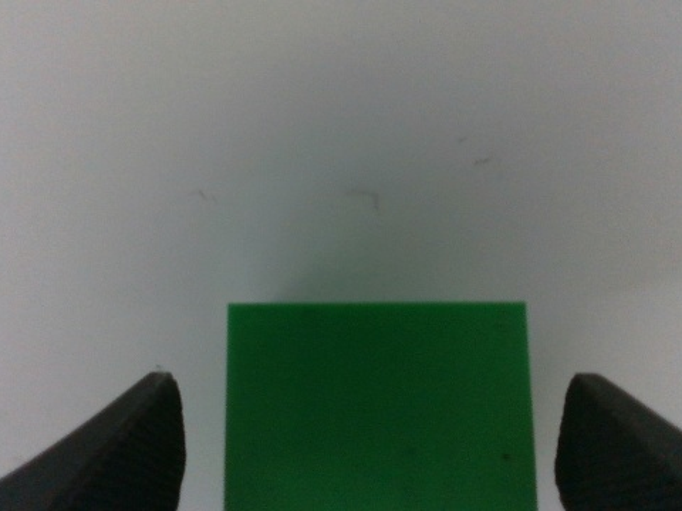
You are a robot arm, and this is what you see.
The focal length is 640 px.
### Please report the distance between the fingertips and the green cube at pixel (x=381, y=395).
0.6 centimetres

